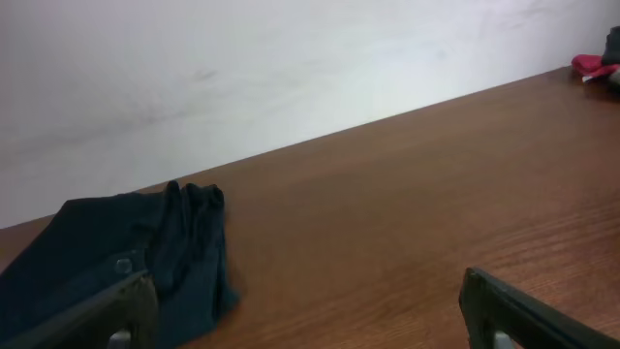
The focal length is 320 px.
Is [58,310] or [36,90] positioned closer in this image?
[58,310]

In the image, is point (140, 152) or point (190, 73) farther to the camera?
point (140, 152)

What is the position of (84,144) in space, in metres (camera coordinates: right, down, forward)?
(-0.404, -0.054, 0.556)

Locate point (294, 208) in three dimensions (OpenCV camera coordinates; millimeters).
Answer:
(-22, 47, 439)

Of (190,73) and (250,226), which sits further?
(190,73)

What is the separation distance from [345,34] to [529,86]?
15.71 inches

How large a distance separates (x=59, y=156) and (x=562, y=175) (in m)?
0.778

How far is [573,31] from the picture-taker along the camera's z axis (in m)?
0.654

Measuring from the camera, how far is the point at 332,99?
61.3cm

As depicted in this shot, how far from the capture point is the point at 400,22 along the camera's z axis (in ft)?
1.882

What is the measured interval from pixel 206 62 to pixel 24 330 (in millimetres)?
428

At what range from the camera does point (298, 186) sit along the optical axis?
486 mm

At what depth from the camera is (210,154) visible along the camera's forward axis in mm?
612

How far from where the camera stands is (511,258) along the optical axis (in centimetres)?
29.4

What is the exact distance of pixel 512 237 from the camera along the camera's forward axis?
0.315m

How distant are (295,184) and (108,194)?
38.6 centimetres

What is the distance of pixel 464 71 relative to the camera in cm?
64.4
